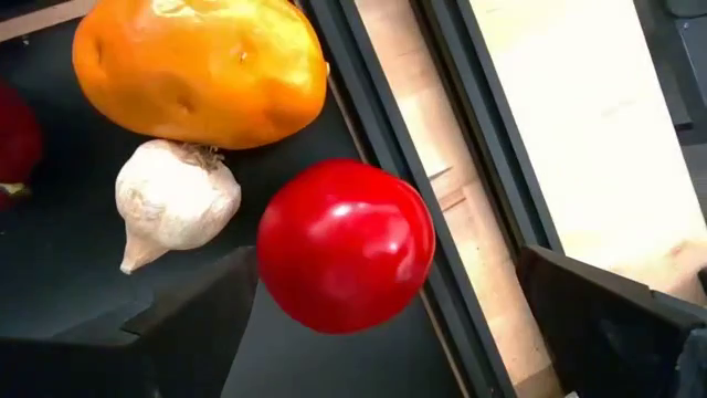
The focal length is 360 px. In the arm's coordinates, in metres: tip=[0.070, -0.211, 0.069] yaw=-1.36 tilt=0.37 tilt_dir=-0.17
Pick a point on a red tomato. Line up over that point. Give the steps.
Red tomato: at (345, 245)
Where the gripper would land: (383, 251)
Gap right in the picture ≈ -0.013 m
Gap up in the picture ≈ 0.002 m
Picture right, in the arm's axes = (cos(yaw), sin(yaw)) = (cos(-1.36), sin(-1.36)) = (0.209, -0.978)
Picture up, in the arm's axes = (-sin(yaw), cos(yaw)) = (0.978, 0.209)
Move = gap right × picture right + gap up × picture up = -0.013 × (0.209, -0.978) + 0.002 × (0.978, 0.209) = (-0.001, 0.013) m
New position = tip + move = (0.070, -0.211) + (-0.001, 0.013) = (0.069, -0.198) m
Length of the move = √((-0.001)² + 0.013²) = 0.013 m
Lined up before the move (within 0.02 m)? 0.013 < 0.02, so yes
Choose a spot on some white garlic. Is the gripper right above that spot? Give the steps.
White garlic: at (175, 198)
Where the gripper would land: (383, 251)
Gap right in the picture ≈ -0.077 m
Gap up in the picture ≈ 0.018 m
Picture right, in the arm's axes = (cos(yaw), sin(yaw)) = (cos(-1.36), sin(-1.36)) = (0.209, -0.978)
Picture up, in the arm's axes = (-sin(yaw), cos(yaw)) = (0.978, 0.209)
Move = gap right × picture right + gap up × picture up = -0.077 × (0.209, -0.978) + 0.018 × (0.978, 0.209) = (0.002, 0.079) m
New position = tip + move = (0.070, -0.211) + (0.002, 0.079) = (0.072, -0.132) m
Length of the move = √(0.002² + 0.079²) = 0.079 m
Lined up (within 0.02 m)? 0.079 ≥ 0.02, so no
